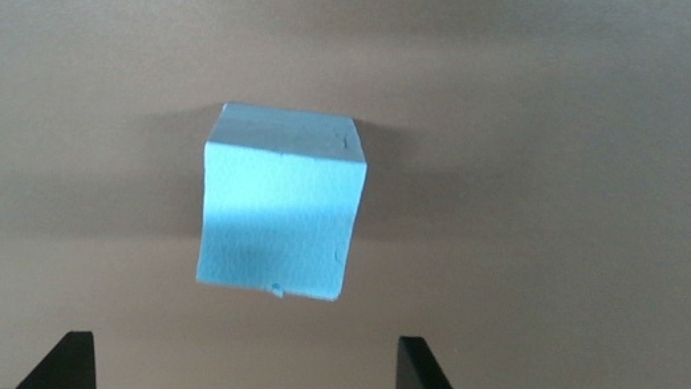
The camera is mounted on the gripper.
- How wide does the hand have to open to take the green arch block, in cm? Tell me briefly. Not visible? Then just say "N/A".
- N/A
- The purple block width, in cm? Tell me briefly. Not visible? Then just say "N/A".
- N/A
